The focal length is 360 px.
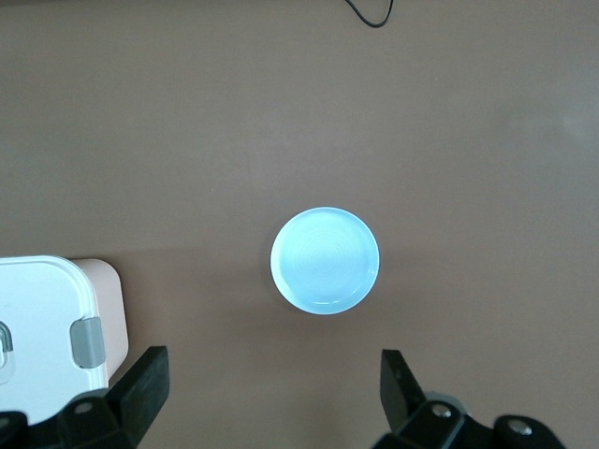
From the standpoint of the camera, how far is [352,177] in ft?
2.027

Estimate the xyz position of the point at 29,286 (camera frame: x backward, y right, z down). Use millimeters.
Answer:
(-461, -350, 78)

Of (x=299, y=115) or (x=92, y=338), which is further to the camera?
(x=299, y=115)

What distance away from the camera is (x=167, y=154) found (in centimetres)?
60.4

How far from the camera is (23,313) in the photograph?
0.462 metres

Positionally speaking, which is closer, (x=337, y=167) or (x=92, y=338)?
(x=92, y=338)

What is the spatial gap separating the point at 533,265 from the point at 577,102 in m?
0.291

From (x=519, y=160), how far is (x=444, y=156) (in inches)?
5.32

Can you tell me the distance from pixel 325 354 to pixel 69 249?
475 mm

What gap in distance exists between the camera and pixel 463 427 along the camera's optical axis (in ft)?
0.327

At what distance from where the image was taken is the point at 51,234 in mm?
607

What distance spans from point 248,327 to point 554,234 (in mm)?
567

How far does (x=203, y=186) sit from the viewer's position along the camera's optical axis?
61.0 cm

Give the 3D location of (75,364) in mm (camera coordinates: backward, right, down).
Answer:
(-470, -297, 181)

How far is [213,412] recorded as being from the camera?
0.643 meters

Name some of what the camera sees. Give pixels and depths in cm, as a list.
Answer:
- light blue plate (324, 259): 62.3 cm

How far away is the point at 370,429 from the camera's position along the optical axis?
655 millimetres
